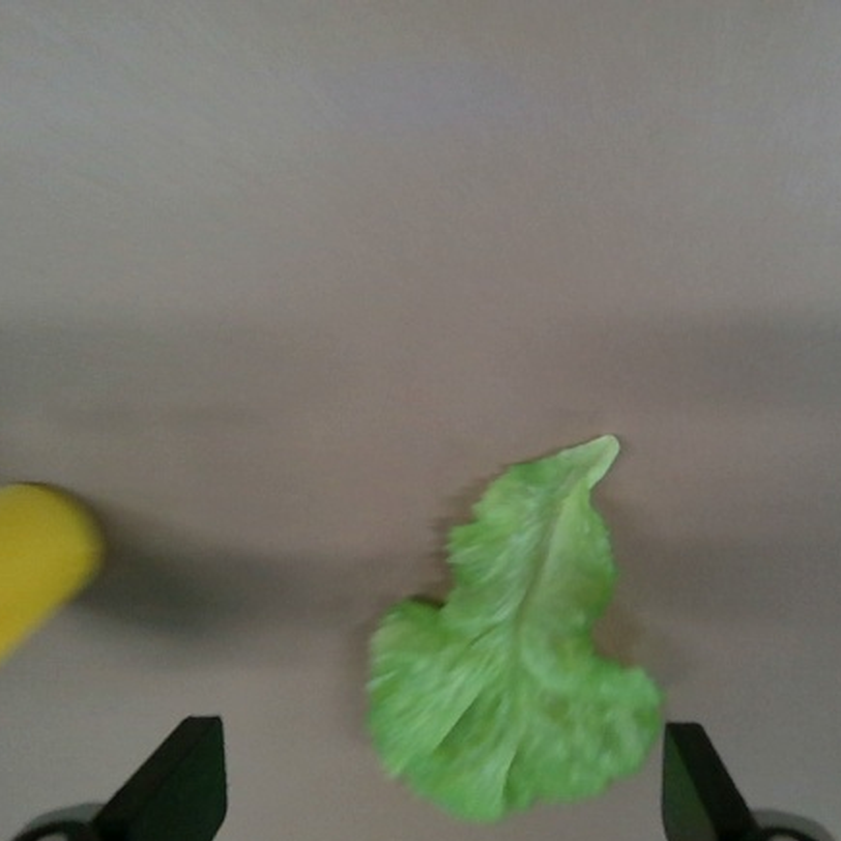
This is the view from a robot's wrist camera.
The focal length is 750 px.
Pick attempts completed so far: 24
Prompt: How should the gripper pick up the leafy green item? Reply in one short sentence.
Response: Close the jaws gently so the delicate item isn't crushed or torn.

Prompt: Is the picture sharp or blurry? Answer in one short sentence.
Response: The picture is somewhat blurry.

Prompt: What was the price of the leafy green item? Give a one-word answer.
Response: Unknown

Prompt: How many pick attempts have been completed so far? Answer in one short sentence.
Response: So far, 24 pick attempts have been completed.

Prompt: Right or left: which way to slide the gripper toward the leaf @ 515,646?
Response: right

